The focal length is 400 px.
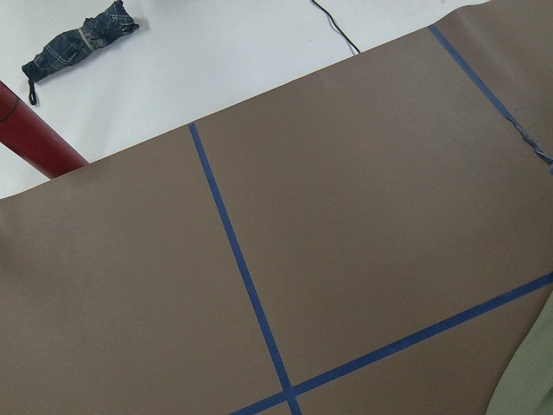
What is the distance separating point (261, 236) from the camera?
0.52 metres

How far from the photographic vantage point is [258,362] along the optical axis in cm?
45.0

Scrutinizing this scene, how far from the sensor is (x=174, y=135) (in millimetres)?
603

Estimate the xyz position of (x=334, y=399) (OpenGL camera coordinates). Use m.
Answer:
(0.061, -0.201, -0.425)

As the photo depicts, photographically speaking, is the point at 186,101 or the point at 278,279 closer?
the point at 278,279

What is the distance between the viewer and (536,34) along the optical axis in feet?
1.93

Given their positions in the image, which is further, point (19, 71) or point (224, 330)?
point (19, 71)

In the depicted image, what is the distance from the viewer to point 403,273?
0.47 metres

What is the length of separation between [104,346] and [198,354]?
0.390 feet

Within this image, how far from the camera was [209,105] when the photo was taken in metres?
0.75

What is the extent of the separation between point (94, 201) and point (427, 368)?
1.571ft

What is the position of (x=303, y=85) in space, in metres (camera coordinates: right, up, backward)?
(0.041, 0.189, -0.609)

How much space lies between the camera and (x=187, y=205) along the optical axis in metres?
0.55

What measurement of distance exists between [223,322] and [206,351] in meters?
0.04

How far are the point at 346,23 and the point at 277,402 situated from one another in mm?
692

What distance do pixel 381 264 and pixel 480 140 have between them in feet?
0.72

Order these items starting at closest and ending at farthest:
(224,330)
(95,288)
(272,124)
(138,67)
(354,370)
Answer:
1. (354,370)
2. (224,330)
3. (95,288)
4. (272,124)
5. (138,67)

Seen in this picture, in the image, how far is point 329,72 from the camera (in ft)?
2.01

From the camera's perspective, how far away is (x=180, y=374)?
45.7cm

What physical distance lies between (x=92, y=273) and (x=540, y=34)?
0.72 m

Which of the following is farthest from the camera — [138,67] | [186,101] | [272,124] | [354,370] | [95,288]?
[138,67]

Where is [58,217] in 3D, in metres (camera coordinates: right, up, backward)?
(-0.310, -0.011, -0.570)

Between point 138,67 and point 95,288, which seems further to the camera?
point 138,67
